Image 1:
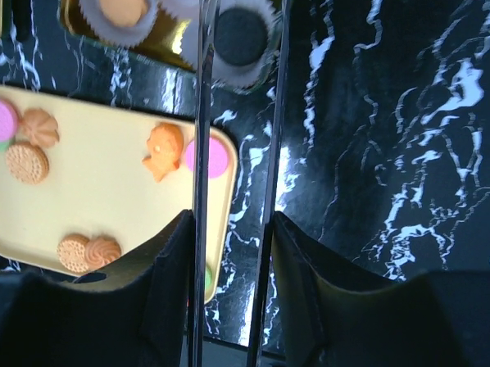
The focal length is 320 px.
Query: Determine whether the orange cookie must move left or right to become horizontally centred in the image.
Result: Right.
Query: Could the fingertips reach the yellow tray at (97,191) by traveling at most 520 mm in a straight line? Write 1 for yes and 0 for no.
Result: 1
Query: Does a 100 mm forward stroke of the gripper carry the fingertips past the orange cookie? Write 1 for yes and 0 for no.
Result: 0
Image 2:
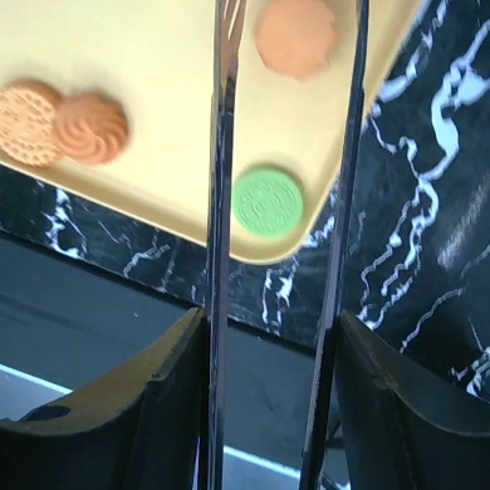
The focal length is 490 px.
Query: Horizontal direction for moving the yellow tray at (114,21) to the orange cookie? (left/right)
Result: Left.
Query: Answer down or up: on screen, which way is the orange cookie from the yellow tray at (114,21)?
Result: Down.
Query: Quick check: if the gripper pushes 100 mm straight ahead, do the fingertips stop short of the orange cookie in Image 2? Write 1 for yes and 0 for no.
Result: 1
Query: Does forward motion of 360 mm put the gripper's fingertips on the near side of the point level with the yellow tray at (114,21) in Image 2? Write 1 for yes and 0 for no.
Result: 0
